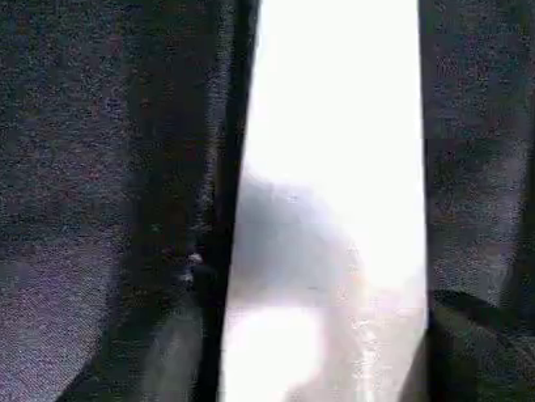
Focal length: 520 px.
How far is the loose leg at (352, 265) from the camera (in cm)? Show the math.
Actual size ≈ 3.5 cm
Edge pixels: (230, 265), (425, 265)
Size in the image = 425 − 230 = 195 px
Depth = focal length × actual size ÷ size in the image = 520 × 3.5 ÷ 195 = 9.3 cm
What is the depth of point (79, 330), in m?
0.115
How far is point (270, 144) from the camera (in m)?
0.097
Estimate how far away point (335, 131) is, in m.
0.097
